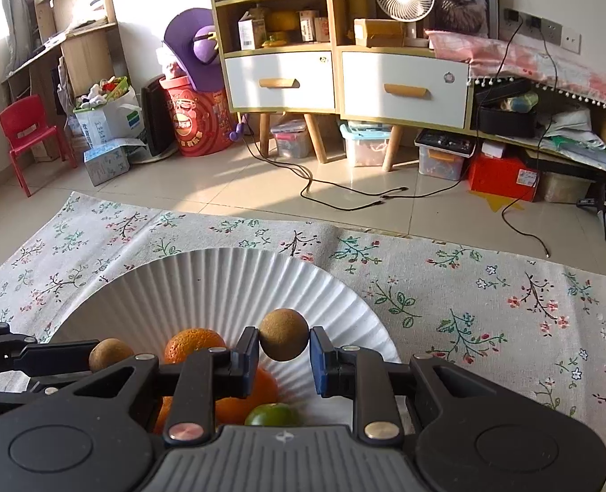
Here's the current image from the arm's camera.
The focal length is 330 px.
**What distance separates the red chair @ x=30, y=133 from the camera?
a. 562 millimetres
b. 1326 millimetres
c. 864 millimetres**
b

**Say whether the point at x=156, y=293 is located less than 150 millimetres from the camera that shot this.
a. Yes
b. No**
b

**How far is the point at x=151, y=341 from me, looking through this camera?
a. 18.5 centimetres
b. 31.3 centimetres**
a

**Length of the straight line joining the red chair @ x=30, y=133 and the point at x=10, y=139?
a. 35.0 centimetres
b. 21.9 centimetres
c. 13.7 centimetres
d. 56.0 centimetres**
c

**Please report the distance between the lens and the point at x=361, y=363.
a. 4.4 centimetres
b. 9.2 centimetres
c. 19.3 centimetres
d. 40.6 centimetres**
b

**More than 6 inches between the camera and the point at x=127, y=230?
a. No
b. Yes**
b

